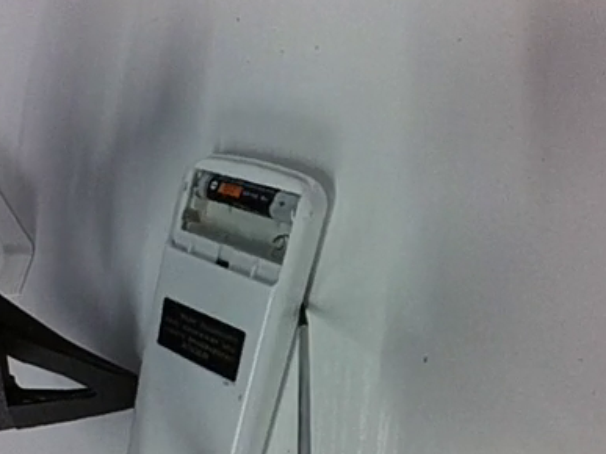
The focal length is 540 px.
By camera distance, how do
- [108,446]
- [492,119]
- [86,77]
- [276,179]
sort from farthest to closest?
[86,77] > [108,446] > [276,179] > [492,119]

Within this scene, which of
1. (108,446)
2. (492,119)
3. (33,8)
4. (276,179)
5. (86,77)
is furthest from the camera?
(33,8)

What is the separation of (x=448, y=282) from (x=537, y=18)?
8.3cm

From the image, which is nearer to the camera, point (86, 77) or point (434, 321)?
point (434, 321)

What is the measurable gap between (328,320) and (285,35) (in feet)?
0.333

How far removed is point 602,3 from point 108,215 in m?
0.207

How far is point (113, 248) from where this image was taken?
0.743ft

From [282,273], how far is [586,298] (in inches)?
3.44

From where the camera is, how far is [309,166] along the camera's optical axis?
176mm

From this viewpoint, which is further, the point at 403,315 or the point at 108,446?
the point at 108,446

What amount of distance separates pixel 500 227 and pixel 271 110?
0.089 m

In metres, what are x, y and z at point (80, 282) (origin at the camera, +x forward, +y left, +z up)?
(0.239, 0.105, -0.025)

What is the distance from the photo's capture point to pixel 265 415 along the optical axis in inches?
6.52

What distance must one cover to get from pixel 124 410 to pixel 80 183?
10.9cm

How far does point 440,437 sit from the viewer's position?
0.475 ft

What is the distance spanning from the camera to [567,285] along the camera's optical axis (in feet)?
0.429

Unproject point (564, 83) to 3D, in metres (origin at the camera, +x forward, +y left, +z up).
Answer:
(0.135, -0.072, 0.041)

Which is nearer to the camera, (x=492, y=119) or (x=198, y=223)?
(x=492, y=119)

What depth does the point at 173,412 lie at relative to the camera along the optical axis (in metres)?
0.177

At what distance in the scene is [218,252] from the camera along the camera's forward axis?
0.567ft

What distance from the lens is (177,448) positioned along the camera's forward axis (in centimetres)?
17.6

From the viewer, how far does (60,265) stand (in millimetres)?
248

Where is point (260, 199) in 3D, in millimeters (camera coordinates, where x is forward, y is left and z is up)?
(169, 13, 9)
